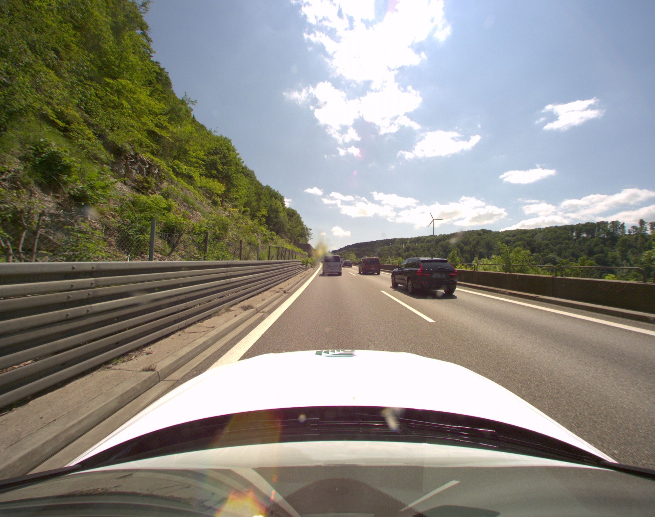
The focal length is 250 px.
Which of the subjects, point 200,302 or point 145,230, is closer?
point 200,302

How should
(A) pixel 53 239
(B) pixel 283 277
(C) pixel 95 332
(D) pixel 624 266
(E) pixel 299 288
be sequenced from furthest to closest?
(B) pixel 283 277, (E) pixel 299 288, (D) pixel 624 266, (A) pixel 53 239, (C) pixel 95 332

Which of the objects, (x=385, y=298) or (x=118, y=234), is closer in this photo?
(x=118, y=234)

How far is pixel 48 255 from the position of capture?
16.3 feet

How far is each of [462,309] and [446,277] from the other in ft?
4.91

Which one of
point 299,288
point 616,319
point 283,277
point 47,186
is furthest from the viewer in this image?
point 283,277

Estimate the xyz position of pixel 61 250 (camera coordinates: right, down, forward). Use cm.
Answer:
(-508, -12, 460)

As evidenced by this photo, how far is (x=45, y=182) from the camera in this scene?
17.0 ft

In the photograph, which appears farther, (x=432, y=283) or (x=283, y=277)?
(x=283, y=277)

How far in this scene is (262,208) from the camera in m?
57.9

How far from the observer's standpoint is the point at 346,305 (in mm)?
8105

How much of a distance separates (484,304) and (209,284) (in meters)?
8.31

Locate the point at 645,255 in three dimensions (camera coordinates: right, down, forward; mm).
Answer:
(14151, -86, 11055)

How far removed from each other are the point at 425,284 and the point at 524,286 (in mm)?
4341

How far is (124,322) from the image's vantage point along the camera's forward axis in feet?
11.4

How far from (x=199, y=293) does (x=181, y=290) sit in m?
0.71

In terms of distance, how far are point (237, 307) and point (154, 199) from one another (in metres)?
6.88

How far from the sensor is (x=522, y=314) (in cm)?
665

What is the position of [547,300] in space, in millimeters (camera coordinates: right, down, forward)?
(7351, 1453, 8363)

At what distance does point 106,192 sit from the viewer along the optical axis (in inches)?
250

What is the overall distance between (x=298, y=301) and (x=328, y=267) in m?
13.8

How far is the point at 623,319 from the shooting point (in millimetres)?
5884

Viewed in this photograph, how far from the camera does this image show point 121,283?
337cm
